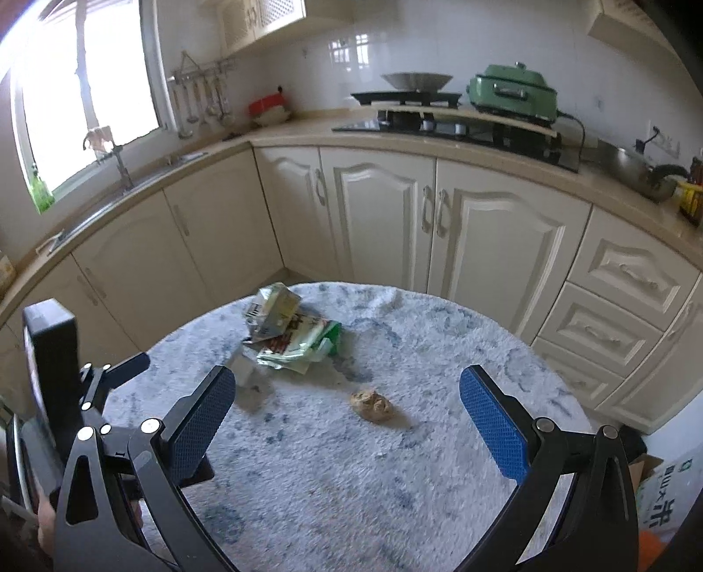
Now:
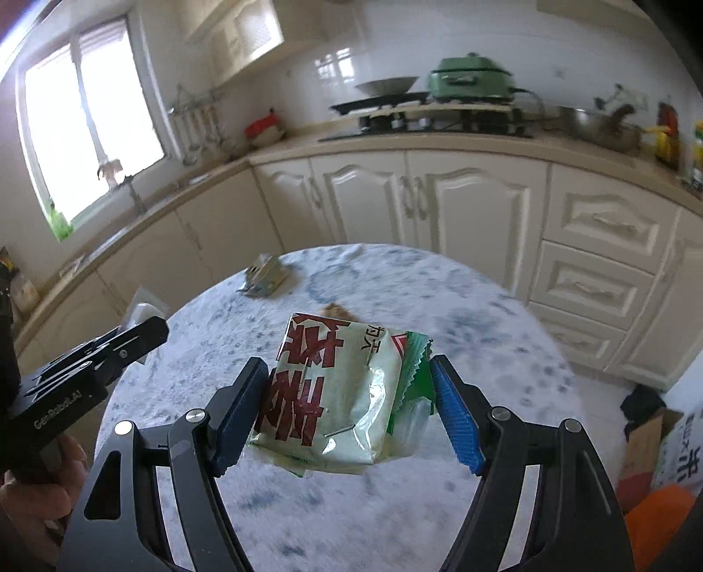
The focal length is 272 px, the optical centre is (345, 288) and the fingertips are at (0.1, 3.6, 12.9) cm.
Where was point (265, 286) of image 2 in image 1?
[273, 324]
